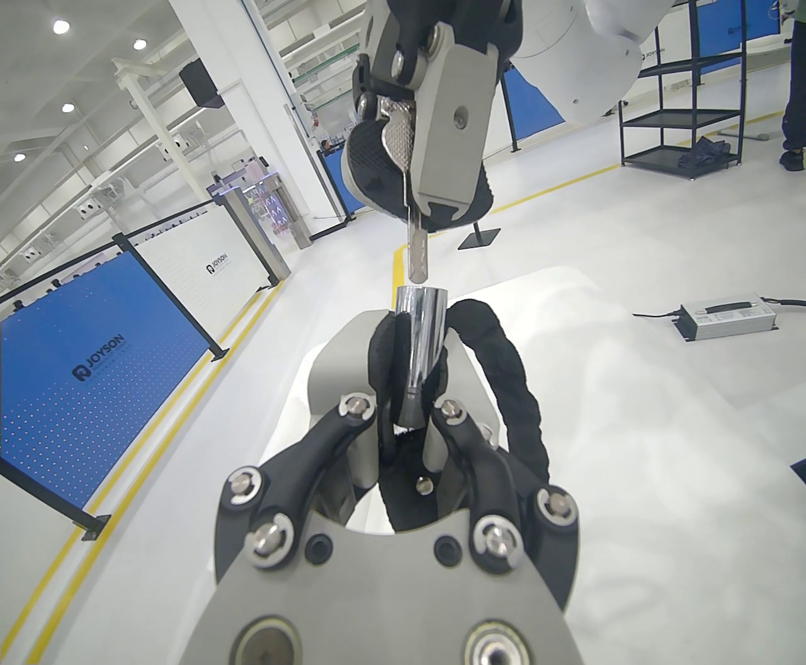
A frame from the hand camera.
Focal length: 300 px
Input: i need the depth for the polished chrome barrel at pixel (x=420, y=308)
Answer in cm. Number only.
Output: 10.6
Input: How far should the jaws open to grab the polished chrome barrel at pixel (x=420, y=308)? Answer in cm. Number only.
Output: 1.6
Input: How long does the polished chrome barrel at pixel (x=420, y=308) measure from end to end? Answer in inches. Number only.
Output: 1.9
